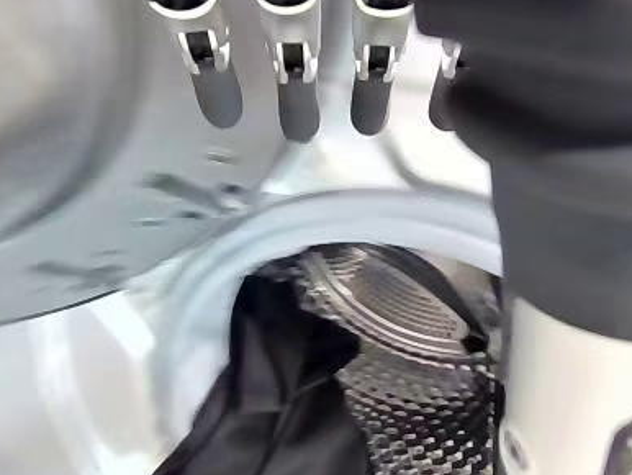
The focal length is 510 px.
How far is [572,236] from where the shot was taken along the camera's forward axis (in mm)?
63

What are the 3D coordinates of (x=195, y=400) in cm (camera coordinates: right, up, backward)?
(-8.2, -11.2, -36.1)

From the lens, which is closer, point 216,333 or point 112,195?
point 112,195

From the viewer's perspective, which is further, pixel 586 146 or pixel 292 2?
pixel 292 2

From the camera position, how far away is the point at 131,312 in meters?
0.33

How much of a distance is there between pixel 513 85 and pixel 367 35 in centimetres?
8.5

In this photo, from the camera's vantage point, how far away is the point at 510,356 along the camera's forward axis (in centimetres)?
9.5

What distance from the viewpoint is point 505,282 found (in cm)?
8.5

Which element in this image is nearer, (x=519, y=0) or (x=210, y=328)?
(x=519, y=0)

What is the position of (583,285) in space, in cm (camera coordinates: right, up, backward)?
(3.7, -0.7, -6.7)

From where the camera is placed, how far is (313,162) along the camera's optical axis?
0.26m

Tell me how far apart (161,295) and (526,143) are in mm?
292

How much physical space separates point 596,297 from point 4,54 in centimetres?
21.2

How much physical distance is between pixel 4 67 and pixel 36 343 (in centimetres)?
21.8

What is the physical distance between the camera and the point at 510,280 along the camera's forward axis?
8.3cm

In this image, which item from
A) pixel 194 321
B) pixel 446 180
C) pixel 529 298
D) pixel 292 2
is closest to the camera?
pixel 529 298

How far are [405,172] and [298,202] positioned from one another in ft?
0.20

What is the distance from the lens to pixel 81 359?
0.35 m

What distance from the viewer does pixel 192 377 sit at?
35.3 centimetres

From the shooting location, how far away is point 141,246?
28.9cm

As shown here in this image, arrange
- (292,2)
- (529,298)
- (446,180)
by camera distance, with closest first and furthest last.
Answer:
1. (529,298)
2. (292,2)
3. (446,180)

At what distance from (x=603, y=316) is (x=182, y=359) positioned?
0.31 m

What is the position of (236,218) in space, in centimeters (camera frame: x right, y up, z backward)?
(-4.4, 1.0, -29.0)
